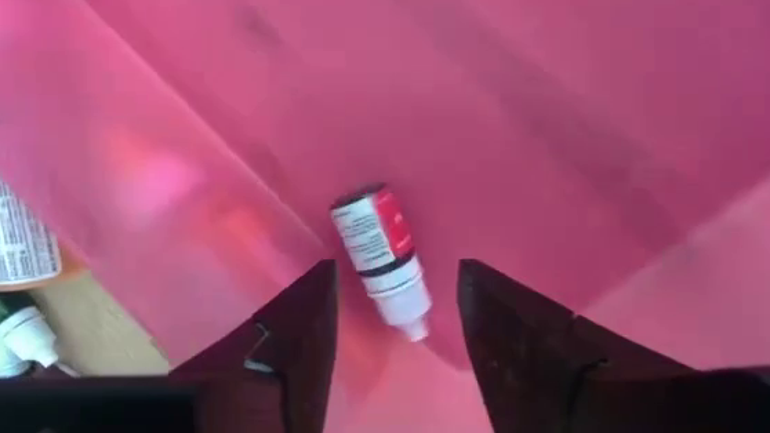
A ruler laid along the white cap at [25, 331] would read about 0.026 m.
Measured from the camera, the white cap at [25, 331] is 0.187 m away.
